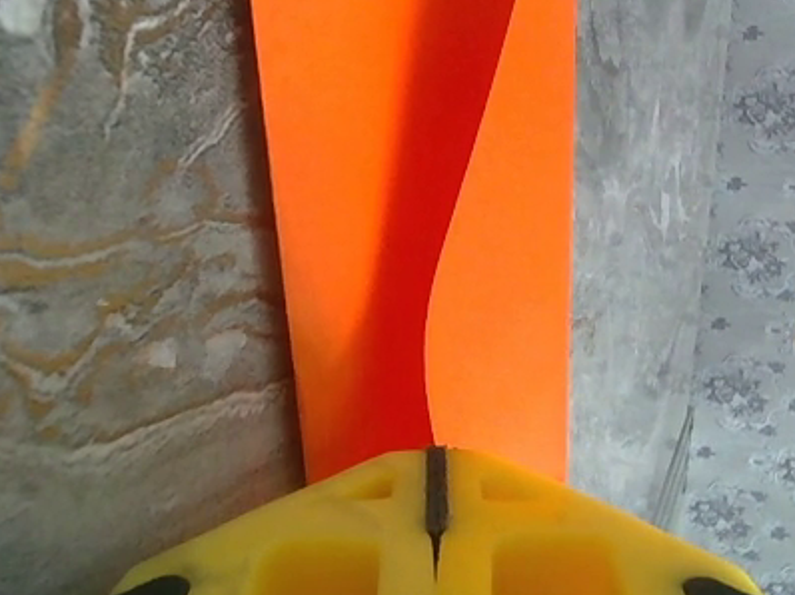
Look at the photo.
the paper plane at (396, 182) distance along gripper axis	1.5 centimetres
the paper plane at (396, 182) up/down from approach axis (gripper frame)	up 3.4 centimetres
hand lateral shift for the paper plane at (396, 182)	left 0.5 centimetres
